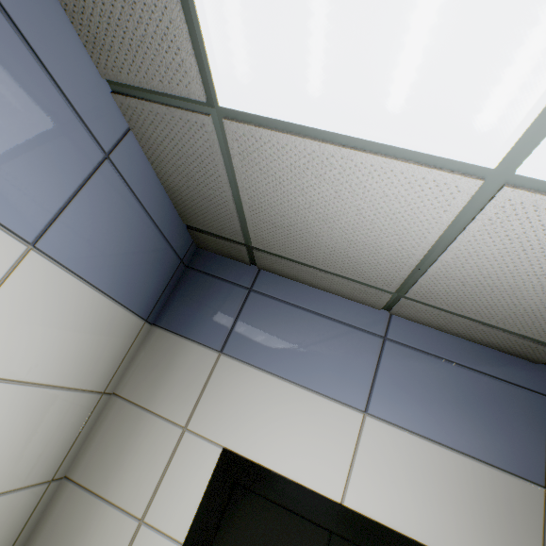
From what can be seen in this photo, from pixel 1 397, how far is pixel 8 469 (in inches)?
17.2

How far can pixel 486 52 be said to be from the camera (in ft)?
2.28

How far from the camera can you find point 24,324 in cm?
125

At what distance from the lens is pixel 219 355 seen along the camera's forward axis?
2.04 m

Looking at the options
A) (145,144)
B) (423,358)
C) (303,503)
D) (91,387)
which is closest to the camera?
(145,144)

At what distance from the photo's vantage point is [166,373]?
2.01 metres

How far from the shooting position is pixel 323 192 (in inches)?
51.3

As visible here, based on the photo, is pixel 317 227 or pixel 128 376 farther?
pixel 128 376

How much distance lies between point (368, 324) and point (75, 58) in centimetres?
202

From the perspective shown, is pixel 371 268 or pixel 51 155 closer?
pixel 51 155

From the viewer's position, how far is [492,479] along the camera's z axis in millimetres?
1652

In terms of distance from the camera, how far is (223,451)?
5.78 feet

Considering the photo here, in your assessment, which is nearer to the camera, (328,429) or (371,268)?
(371,268)

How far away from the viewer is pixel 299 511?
5.30ft

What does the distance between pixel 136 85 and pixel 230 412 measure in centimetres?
177

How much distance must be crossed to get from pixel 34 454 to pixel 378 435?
1855mm

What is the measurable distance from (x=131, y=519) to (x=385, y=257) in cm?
200

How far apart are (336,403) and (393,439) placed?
1.24ft

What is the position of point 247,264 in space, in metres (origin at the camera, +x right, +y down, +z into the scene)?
(-0.20, -0.06, 2.33)

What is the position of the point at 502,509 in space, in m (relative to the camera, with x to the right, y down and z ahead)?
(1.23, 1.27, 1.59)

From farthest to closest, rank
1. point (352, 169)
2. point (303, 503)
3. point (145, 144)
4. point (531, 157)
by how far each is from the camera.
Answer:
point (303, 503) → point (145, 144) → point (352, 169) → point (531, 157)

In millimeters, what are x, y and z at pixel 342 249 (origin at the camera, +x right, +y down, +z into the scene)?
(376, -125, 1628)

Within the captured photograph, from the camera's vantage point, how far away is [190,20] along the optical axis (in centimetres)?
91
